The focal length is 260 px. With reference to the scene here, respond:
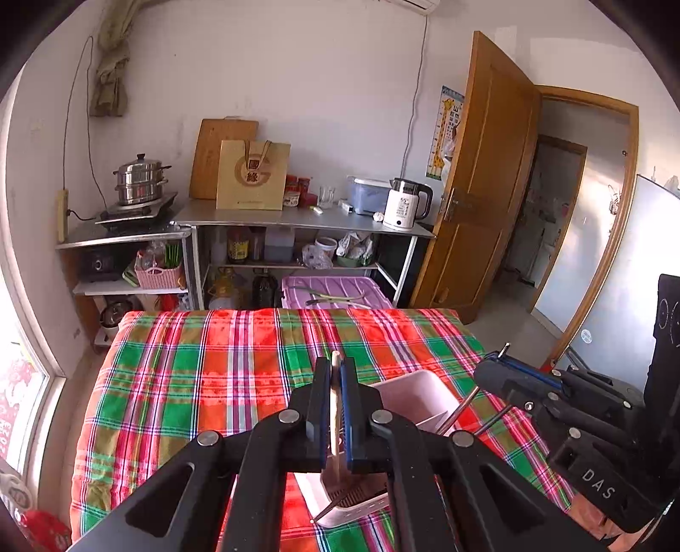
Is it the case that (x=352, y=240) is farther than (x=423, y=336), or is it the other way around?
(x=352, y=240)

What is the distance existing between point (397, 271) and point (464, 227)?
47.0 cm

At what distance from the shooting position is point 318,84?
106.5 centimetres

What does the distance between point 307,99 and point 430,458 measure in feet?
5.017

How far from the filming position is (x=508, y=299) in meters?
2.557

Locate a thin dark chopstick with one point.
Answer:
(462, 410)

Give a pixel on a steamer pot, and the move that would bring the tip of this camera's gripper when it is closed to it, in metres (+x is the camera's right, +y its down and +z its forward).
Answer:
(138, 178), offset (-0.852, -0.544, 0.665)

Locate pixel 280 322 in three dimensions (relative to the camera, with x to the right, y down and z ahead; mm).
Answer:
(-108, 48, 496)

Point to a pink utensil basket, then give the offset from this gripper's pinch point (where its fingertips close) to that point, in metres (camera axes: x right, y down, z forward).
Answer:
(410, 389), offset (0.079, 0.063, 0.128)

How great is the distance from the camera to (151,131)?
0.912 metres

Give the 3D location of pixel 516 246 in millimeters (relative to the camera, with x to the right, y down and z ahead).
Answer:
(2435, -696, 2897)

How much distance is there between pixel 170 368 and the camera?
348 mm

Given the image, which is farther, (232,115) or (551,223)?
(551,223)

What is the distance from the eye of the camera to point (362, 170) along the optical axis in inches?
55.28

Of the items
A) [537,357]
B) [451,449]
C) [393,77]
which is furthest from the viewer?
[537,357]

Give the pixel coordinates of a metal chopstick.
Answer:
(335, 502)

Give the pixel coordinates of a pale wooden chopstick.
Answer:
[336,408]

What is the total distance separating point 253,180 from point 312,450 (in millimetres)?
1175

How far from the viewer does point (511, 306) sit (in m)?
2.416

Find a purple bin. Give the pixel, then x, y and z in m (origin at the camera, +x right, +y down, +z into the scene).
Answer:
[336,293], at (-0.003, -0.018, 1.364)

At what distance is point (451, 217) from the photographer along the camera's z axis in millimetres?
1227

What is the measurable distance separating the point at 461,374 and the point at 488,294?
2.519 m

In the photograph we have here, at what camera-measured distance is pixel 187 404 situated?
0.998ft
